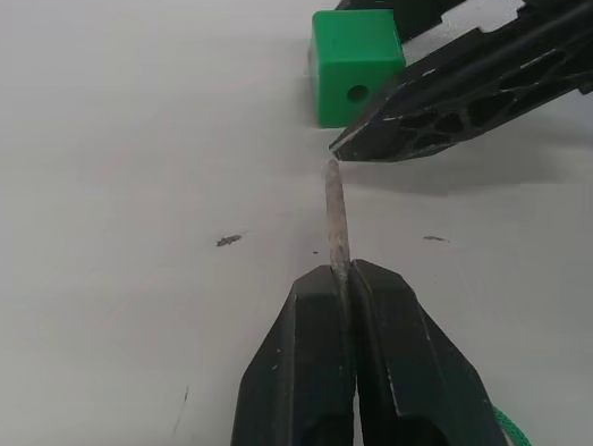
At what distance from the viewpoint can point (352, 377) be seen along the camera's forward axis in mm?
64

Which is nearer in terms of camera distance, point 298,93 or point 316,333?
point 316,333

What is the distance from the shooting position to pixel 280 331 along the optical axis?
73mm

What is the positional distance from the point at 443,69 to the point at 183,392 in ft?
0.339

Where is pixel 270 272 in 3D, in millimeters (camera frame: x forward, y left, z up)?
(122, 7, -14)

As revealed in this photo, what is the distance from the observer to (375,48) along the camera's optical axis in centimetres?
14.1

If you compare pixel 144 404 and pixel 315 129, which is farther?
pixel 315 129

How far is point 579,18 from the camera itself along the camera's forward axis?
4.48 inches

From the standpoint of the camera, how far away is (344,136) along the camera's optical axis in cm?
13.6

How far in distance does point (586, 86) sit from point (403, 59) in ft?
0.170

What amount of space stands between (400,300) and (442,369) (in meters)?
0.014

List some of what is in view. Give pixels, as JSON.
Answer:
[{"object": "lace", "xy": [335, 210]}]

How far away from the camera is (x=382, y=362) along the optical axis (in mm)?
63

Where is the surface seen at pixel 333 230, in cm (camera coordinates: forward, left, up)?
(12.2, -1.0, -0.2)

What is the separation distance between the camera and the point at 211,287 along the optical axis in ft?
0.395

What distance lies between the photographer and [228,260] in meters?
0.125

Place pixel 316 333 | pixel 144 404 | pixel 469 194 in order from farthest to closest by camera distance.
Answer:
pixel 469 194 → pixel 144 404 → pixel 316 333
